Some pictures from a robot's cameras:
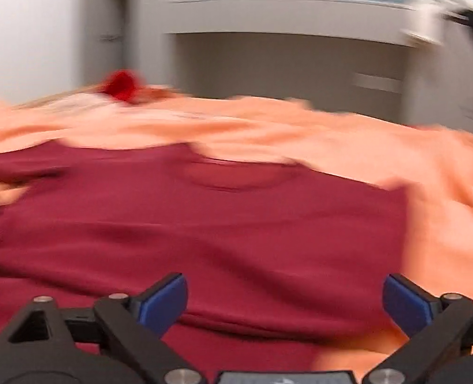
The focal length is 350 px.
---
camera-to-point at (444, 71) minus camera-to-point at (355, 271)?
About 116 cm.
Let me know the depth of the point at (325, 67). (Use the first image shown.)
About 214 cm.
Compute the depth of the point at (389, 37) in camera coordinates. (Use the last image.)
About 146 cm.
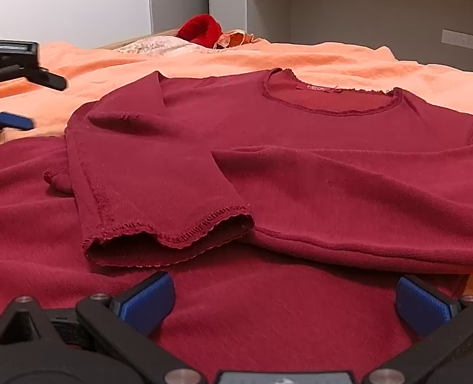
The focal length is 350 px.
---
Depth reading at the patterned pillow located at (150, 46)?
About 104 cm.
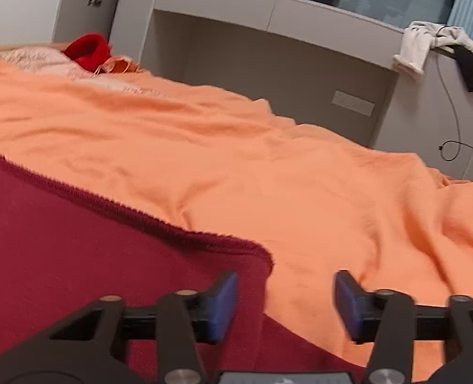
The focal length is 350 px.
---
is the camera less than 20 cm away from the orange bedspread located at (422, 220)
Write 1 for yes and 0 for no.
0
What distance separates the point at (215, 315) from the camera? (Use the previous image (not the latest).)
About 15 cm.
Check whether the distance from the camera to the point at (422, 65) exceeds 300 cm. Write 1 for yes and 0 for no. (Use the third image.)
0
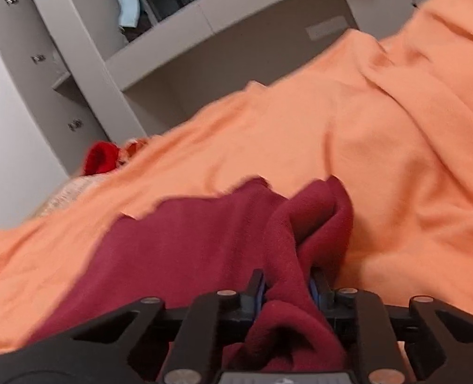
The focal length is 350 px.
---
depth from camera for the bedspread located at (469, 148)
About 19 cm.
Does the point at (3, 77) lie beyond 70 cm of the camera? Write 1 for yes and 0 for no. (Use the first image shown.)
1
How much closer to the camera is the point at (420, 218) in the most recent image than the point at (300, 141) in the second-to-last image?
32 cm.
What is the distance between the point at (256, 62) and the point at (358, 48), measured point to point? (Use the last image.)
About 198 cm.
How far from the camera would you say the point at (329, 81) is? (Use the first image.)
About 217 cm.
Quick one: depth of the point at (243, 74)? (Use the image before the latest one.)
About 226 cm.
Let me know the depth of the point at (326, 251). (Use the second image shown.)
About 17 cm.
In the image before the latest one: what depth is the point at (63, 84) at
About 51 cm.
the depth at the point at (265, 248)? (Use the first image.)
About 27 cm.
